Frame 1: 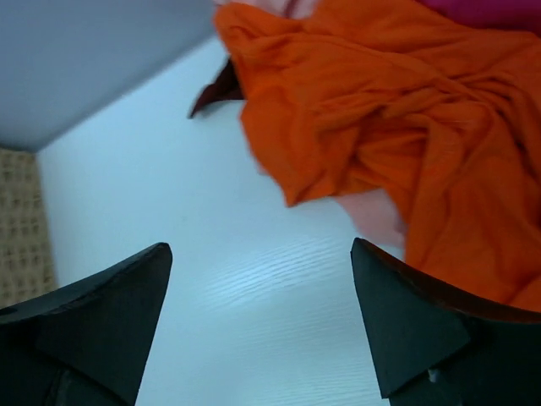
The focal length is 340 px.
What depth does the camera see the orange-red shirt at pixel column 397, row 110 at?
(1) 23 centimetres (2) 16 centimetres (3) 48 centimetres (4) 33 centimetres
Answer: 1
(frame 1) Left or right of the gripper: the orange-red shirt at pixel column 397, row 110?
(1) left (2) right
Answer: 2
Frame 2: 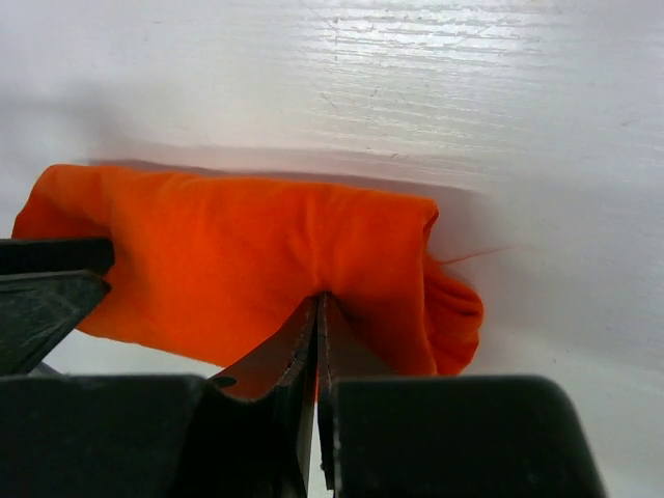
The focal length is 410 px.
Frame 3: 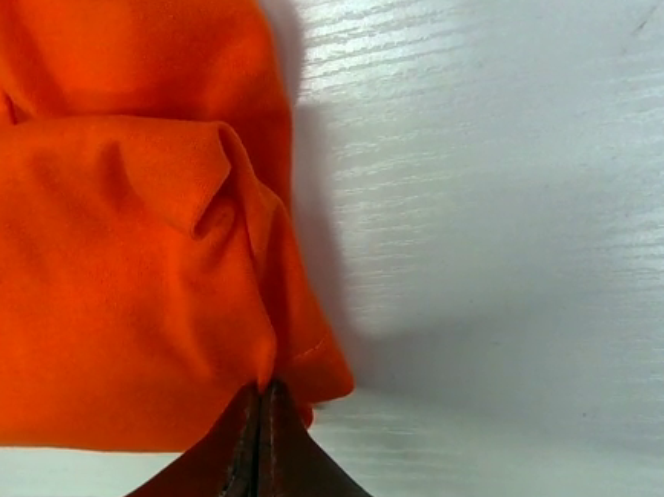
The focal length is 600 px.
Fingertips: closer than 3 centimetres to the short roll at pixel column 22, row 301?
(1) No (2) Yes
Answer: 1
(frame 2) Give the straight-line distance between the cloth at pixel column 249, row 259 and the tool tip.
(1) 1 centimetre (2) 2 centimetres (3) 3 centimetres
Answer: 3
